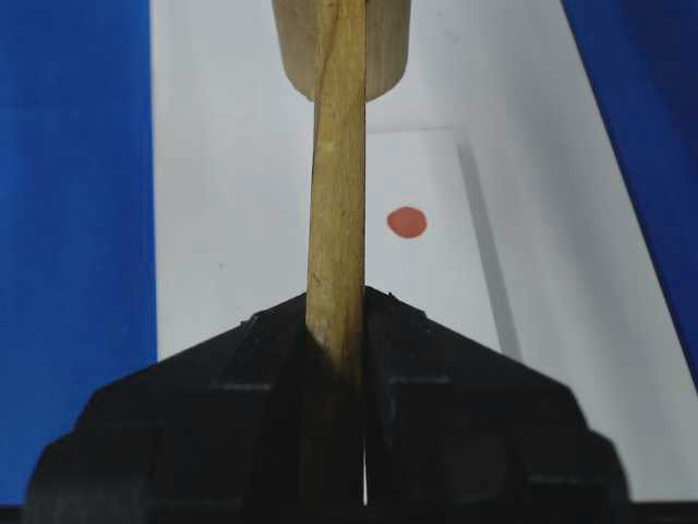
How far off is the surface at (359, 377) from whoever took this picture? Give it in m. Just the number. 0.123
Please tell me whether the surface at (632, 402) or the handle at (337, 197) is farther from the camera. surface at (632, 402)
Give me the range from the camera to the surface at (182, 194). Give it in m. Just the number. 0.326
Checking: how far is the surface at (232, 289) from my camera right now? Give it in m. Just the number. 0.306
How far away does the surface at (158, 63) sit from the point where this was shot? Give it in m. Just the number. 0.358
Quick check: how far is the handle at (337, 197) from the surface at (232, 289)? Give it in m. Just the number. 0.183
